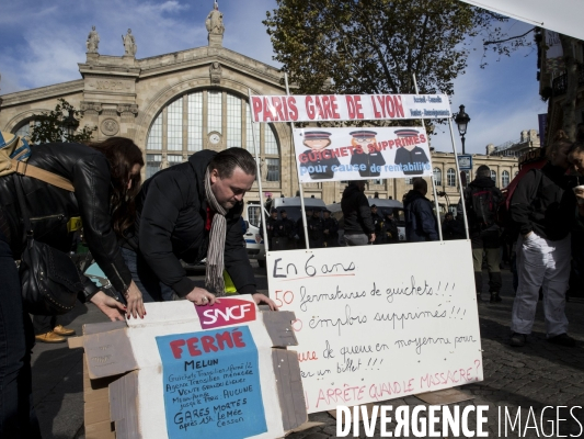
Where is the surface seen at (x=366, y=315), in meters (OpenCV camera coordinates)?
(0.54, 0.69, 3.71)

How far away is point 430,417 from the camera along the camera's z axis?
3407mm

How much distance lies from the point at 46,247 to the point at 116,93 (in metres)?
46.7

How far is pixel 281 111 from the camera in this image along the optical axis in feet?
12.5

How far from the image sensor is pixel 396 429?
10.7 ft

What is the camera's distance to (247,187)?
283 cm

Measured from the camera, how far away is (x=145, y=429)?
2192 millimetres

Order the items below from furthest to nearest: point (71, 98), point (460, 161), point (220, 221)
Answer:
1. point (71, 98)
2. point (460, 161)
3. point (220, 221)

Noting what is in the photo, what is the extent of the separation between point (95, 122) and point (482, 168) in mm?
42208

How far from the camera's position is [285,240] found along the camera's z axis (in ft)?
55.1

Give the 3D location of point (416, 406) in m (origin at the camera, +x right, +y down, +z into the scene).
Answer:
(0.87, 1.30, 3.58)

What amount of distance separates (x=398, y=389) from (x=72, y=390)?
258 centimetres

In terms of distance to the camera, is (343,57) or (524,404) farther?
(343,57)

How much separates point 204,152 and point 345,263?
128 cm

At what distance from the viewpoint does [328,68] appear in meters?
18.4

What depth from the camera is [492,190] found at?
8340 mm

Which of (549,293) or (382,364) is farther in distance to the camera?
(549,293)

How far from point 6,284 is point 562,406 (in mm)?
3490

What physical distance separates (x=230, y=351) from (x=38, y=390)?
250cm

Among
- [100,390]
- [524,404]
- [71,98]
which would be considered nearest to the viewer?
[100,390]

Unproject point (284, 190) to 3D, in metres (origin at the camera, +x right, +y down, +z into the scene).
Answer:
(-0.74, -2.78, 49.06)

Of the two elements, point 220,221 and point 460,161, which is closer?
point 220,221

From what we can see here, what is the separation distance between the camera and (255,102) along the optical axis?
3.74m
